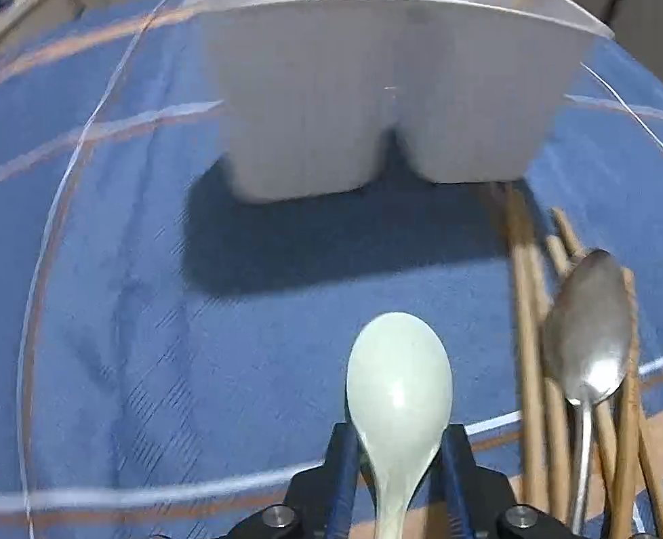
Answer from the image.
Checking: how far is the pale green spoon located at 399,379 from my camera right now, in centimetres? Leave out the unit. 12.8
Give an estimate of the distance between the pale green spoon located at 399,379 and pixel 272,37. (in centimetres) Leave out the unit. 11.3
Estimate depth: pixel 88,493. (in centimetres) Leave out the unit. 11.1
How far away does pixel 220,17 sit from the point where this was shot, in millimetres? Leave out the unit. 102
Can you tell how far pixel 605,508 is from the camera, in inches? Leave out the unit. 4.1
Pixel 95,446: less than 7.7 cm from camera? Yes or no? No
